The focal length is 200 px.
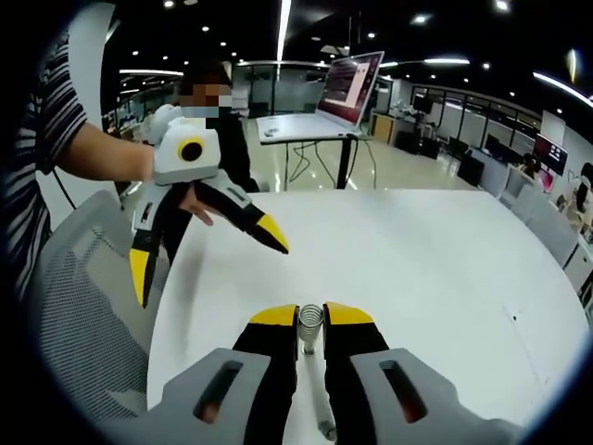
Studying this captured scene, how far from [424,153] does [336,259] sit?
196.97 inches

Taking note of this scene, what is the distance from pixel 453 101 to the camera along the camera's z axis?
311.2cm

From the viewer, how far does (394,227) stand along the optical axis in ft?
1.302

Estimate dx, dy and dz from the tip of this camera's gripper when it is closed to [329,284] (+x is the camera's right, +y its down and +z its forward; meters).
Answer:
(0.033, 0.031, 0.148)

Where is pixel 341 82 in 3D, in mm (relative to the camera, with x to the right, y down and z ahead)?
(122, -450, 518)

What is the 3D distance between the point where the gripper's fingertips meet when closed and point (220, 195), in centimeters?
15.9

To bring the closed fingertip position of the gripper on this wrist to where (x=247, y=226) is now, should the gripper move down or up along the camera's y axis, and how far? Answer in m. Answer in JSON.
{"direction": "up", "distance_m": 0.054}

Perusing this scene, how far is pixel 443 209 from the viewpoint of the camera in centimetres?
47.8

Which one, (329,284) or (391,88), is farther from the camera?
(391,88)

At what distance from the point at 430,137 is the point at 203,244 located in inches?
204.02

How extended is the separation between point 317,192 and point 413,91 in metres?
5.612

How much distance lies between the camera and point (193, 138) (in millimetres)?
154

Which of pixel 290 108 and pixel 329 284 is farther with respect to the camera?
pixel 290 108

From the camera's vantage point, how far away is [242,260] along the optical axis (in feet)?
0.993

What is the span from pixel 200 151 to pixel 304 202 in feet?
1.018

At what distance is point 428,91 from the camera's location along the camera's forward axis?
3.559 m

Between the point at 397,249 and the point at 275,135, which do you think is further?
the point at 275,135

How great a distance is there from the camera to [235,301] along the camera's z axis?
0.238 metres

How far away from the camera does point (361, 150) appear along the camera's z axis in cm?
373.3

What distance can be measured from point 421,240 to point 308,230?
241 millimetres

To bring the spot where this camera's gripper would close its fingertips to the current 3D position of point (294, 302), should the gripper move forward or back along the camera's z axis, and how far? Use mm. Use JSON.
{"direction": "forward", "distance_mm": 120}

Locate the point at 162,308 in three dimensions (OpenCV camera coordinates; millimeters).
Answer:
(-204, 127, 207)

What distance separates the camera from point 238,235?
352mm

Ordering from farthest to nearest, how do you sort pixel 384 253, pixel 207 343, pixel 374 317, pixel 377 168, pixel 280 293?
pixel 377 168 > pixel 384 253 > pixel 280 293 > pixel 374 317 > pixel 207 343

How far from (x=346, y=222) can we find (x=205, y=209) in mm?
275

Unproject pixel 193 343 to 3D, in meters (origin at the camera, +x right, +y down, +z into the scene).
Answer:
(-0.136, 0.152, 0.177)

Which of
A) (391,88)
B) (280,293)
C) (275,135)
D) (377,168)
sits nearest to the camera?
(280,293)
